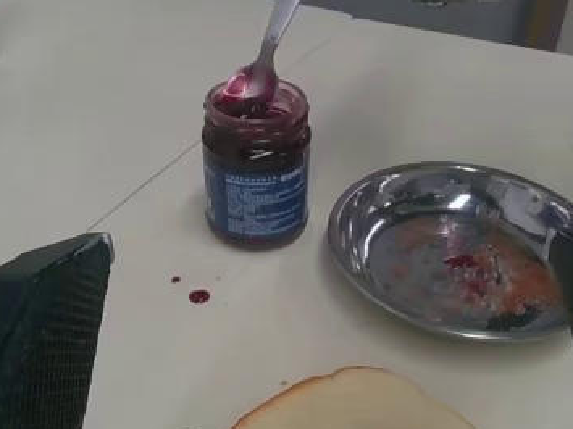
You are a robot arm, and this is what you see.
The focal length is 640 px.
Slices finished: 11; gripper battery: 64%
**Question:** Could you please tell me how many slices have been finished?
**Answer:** 11 slices

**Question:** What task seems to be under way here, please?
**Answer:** Spreading jam on bread

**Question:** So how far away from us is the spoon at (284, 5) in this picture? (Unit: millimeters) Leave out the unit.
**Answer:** 321

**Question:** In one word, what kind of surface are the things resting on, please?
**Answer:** Table

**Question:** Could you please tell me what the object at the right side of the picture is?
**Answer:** It is a shiny metal bowl with some reddish residue in it.

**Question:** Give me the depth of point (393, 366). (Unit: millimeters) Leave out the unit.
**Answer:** 289

